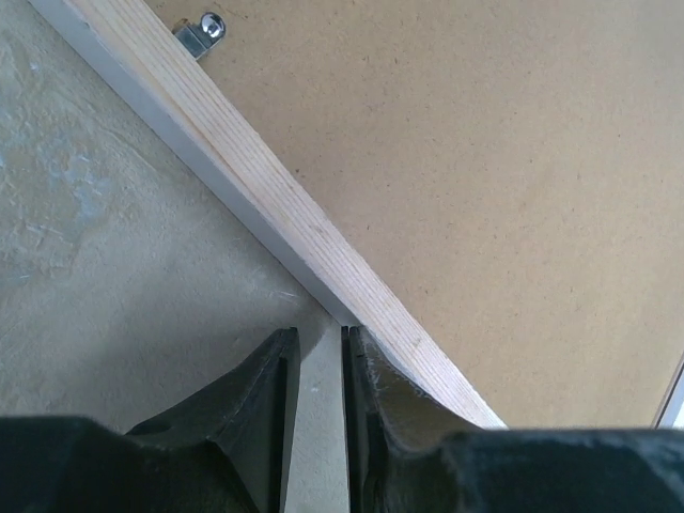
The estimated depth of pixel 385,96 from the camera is 16.2 cm.
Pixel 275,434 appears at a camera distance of 10.2 cm.
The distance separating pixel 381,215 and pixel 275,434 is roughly 9.0 cm.
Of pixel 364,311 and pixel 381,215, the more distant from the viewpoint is pixel 381,215.
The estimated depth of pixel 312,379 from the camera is 15.8 cm.
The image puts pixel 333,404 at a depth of 16.3 cm.
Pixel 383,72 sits 16.1 cm from the camera.
